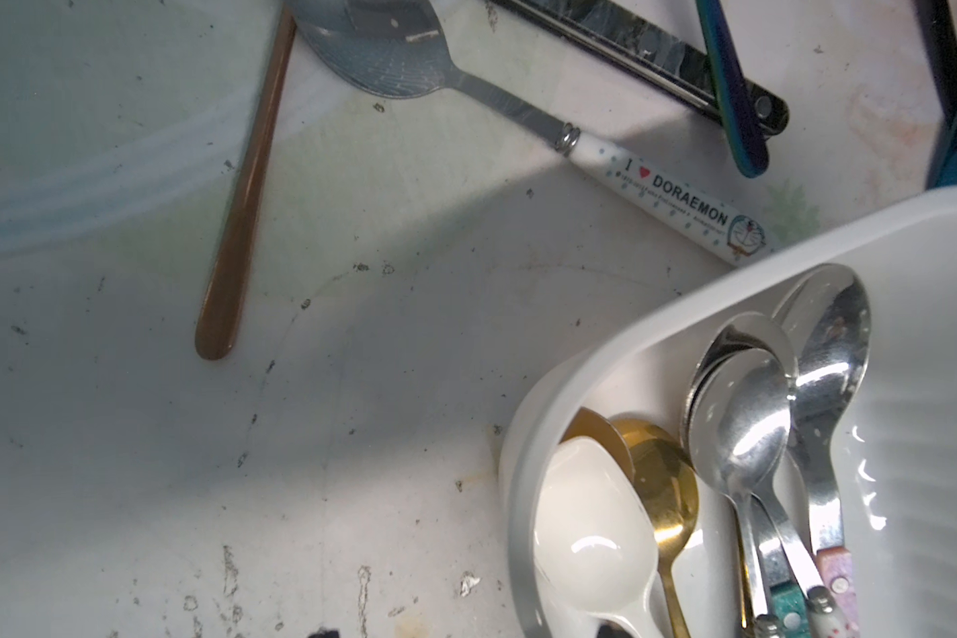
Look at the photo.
**How far must you still advance to be level with the table cover at 45,473? Answer in centimetres.**
5.1

**Sideways move to line up with the table cover at 45,473, please. Answer in centimetres. Count right as positive.**
-13.5

